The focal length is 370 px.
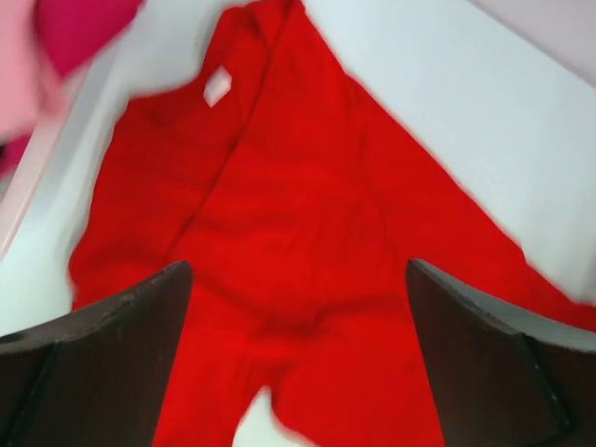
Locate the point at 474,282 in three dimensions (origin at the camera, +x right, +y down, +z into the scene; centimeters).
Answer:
(21.7, 7.3, 45.3)

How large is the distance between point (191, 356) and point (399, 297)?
0.232m

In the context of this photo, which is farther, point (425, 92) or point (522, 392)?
point (425, 92)

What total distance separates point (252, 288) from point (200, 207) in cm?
9.5

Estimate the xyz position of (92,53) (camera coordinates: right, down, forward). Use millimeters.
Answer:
(-120, -99, 216)

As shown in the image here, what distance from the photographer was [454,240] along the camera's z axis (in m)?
0.437

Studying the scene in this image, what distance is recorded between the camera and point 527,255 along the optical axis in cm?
47.9

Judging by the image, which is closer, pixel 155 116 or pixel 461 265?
pixel 155 116

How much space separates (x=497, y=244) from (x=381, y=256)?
16.5 centimetres

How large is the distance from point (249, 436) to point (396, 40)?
45.3 centimetres

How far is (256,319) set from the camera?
1.226 ft

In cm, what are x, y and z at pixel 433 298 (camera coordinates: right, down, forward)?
(4.4, 2.5, 12.0)

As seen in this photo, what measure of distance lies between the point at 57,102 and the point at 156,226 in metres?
0.141

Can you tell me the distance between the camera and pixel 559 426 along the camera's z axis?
0.065 meters

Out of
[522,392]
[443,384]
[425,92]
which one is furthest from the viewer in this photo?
[425,92]

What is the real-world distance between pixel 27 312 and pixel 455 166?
459 mm

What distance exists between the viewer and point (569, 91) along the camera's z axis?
1.573ft

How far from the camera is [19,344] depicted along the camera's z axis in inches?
2.69

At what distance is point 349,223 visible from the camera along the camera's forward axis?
1.304 ft

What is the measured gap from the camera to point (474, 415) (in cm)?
9.2

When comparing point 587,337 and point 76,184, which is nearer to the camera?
point 587,337

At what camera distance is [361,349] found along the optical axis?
413mm

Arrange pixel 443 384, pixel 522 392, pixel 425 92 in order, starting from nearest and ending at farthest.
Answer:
pixel 522 392 → pixel 443 384 → pixel 425 92
